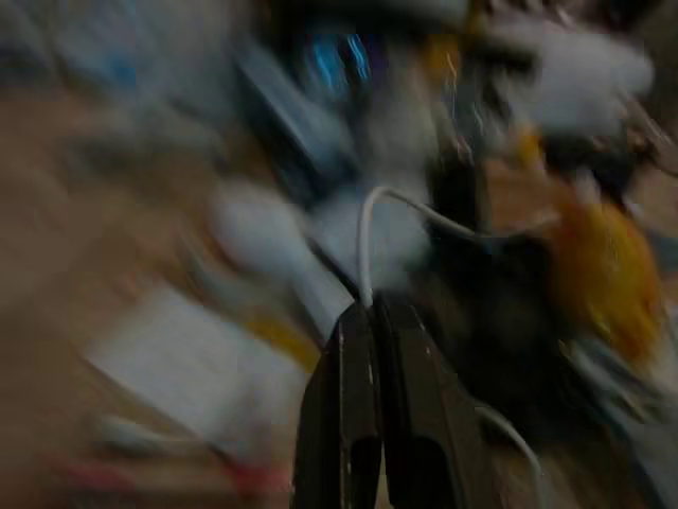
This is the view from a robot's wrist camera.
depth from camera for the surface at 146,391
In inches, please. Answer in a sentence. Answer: In this image, the depth of the surface at 146,391 is roughly 7.8 inches.
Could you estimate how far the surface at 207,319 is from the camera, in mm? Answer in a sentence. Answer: The z-distance from the camera to the surface at 207,319 is 230 millimetres.
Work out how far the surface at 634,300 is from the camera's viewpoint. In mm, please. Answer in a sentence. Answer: In this image, the depth of the surface at 634,300 is roughly 271 millimetres.
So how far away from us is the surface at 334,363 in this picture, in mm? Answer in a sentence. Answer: The surface at 334,363 lies at roughly 80 millimetres from the camera.
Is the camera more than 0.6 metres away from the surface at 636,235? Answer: no
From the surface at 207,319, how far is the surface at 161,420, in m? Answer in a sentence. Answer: The direct distance between the surface at 207,319 and the surface at 161,420 works out to 0.056 metres.
